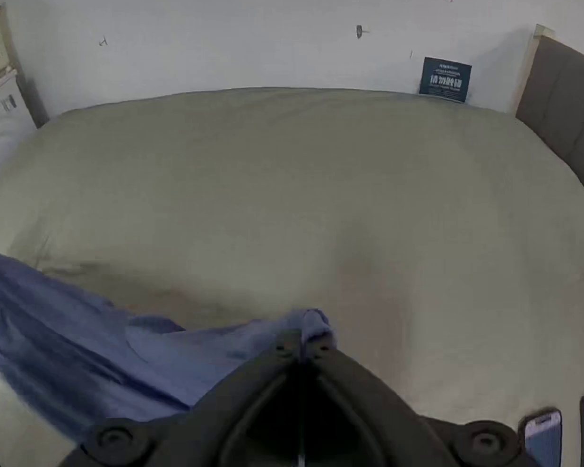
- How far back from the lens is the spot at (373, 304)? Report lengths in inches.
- Roughly 12.1 in.
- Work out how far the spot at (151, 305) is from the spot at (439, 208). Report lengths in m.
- Around 0.455 m.
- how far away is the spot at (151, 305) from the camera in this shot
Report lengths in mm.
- I'd estimate 323 mm.
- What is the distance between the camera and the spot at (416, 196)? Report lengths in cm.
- It's about 41.5 cm away.
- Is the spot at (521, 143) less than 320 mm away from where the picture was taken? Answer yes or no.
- No.
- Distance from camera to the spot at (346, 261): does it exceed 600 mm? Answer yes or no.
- No.
